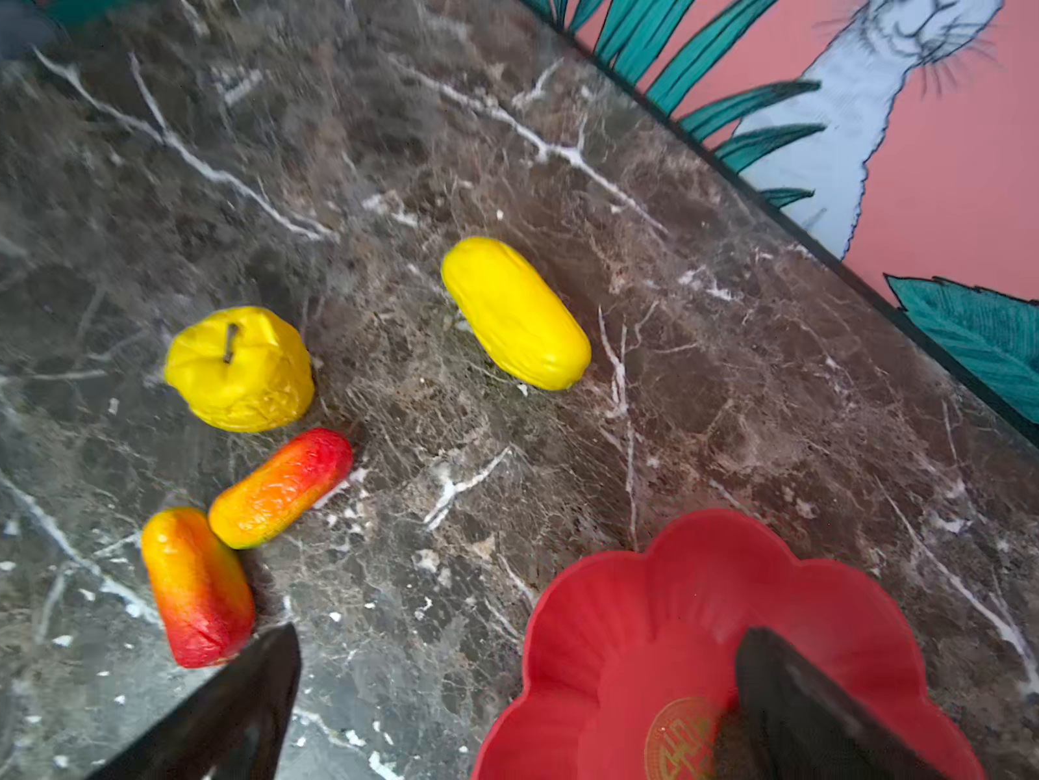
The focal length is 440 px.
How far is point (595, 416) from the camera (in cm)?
30.8
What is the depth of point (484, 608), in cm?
26.7
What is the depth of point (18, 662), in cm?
23.7
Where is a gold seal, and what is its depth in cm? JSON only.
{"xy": [683, 740], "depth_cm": 25.5}
